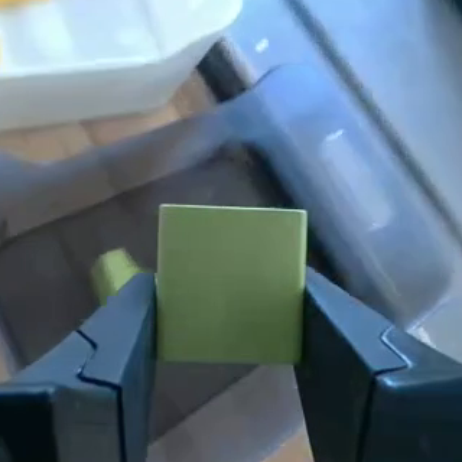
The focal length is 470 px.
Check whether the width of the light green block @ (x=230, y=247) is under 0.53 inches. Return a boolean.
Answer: false
